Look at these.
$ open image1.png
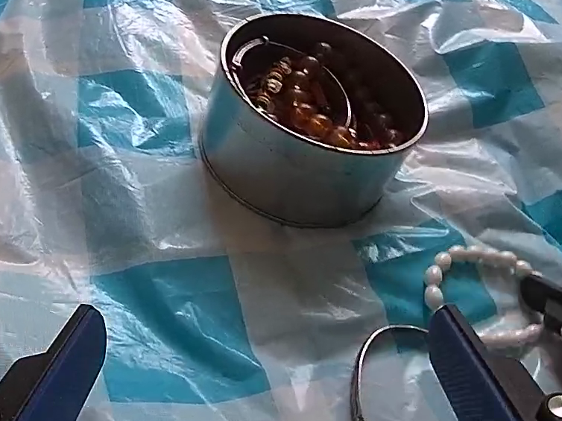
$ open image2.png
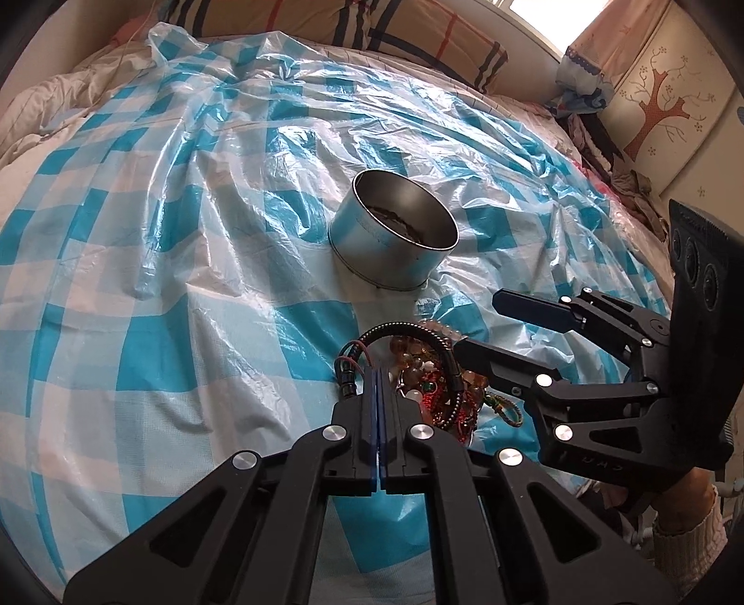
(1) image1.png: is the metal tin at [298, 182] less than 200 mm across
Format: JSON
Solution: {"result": true}
